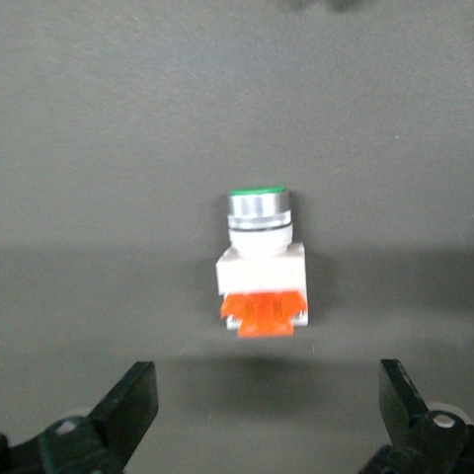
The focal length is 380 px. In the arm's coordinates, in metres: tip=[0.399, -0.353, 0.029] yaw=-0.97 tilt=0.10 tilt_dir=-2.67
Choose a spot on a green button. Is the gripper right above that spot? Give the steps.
Green button: pixel (261, 268)
Going straight down, the gripper lands at: (274, 350)
Error right in the image: about -0.002 m
Error up in the image: about 0.051 m
Image right, in the arm's axes = (cos(yaw), sin(yaw)) = (cos(-0.97), sin(-0.97)) = (0.565, -0.825)
Image up, in the arm's axes = (-sin(yaw), cos(yaw)) = (0.825, 0.565)
Move = error right * image right + error up * image up = -0.002 * (0.565, -0.825) + 0.051 * (0.825, 0.565) = (0.041, 0.030) m
Target = tip + move = (0.399, -0.353) + (0.041, 0.030) = (0.440, -0.323) m
Distance to move = sqrt(0.041^2 + 0.030^2) = 0.051 m
Lined up (within 0.02 m)? 0.051 >= 0.02, so no
